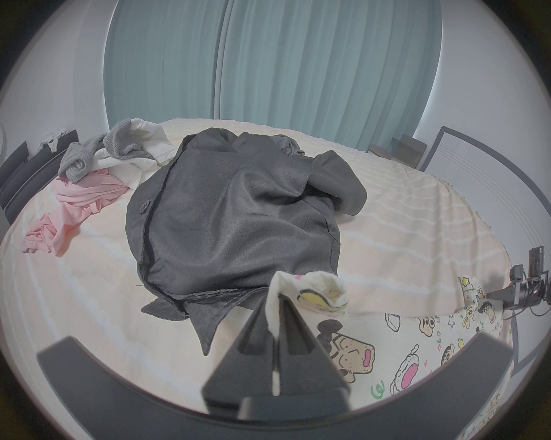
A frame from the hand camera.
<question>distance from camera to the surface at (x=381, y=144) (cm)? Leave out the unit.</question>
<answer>111.3</answer>
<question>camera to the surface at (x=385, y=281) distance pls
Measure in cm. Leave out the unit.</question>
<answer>16.9</answer>
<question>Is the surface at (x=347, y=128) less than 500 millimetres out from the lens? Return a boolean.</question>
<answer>False</answer>
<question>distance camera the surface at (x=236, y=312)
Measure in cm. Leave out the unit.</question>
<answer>11.6</answer>
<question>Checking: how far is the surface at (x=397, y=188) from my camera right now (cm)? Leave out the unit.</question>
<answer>46.4</answer>
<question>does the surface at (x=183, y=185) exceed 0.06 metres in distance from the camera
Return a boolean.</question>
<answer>True</answer>
